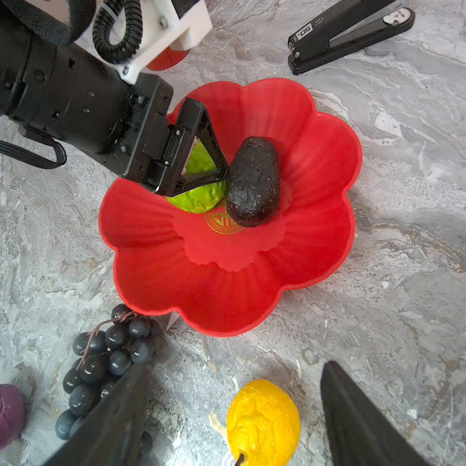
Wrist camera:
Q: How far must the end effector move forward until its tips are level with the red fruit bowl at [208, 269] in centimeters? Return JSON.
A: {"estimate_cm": 16}
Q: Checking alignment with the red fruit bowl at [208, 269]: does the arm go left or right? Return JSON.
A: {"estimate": "left"}
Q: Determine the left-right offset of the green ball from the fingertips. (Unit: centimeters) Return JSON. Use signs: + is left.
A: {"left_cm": 3}
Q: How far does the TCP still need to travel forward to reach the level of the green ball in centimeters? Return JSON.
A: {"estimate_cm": 18}
